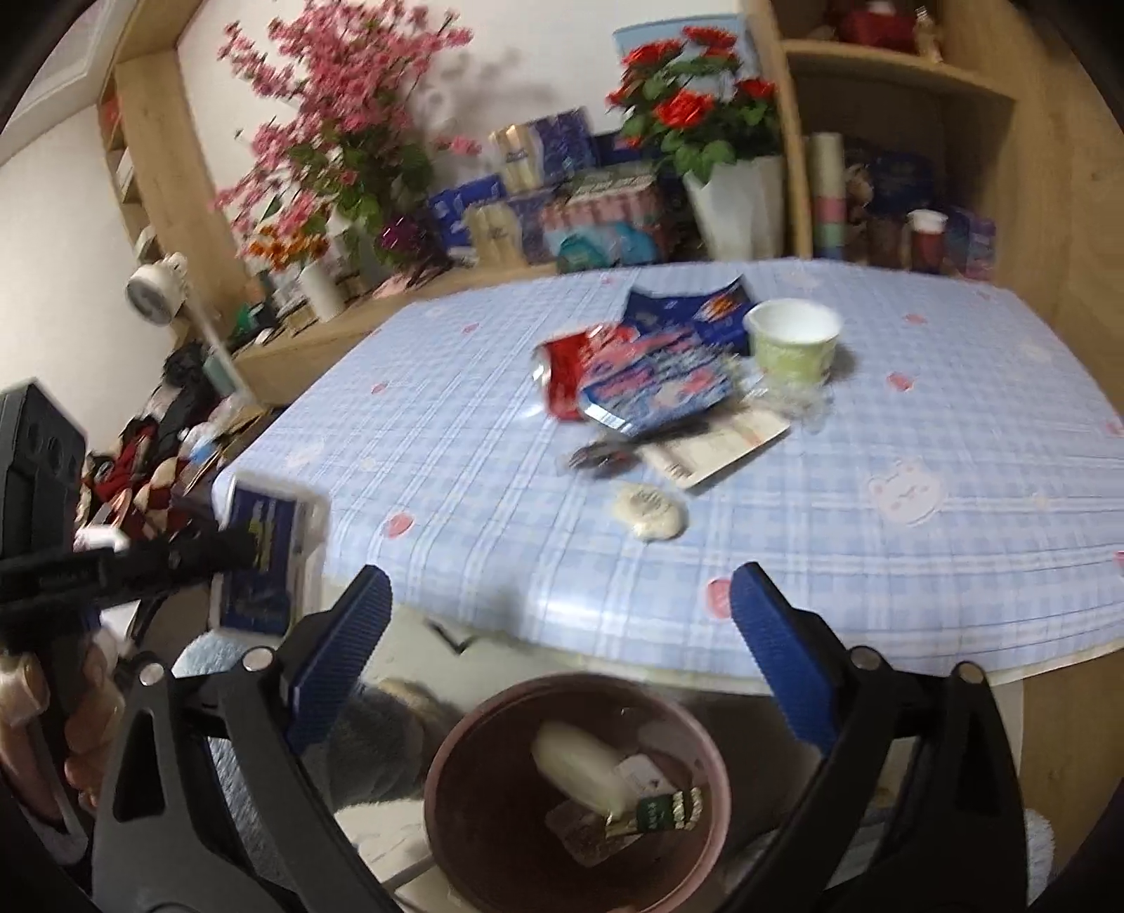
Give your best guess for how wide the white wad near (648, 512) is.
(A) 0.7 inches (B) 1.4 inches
B
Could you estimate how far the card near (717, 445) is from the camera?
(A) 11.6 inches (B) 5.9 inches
A
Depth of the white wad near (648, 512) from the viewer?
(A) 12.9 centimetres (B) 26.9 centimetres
B
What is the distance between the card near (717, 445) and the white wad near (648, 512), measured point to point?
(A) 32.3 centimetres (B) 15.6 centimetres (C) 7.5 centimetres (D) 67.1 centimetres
C
